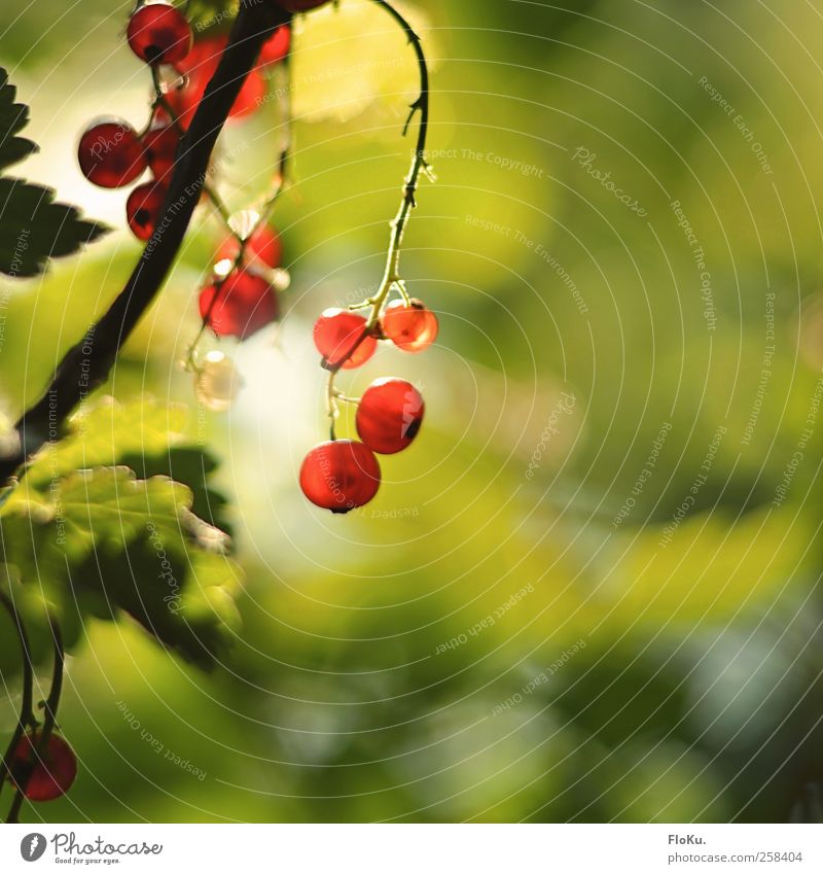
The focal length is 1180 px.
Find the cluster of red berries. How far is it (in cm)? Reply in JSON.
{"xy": [377, 406], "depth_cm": 12.6}
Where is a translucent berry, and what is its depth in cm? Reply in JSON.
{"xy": [340, 475], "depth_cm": 12.8}
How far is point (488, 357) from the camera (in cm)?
14.6
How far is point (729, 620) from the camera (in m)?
0.149
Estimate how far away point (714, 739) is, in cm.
14.8
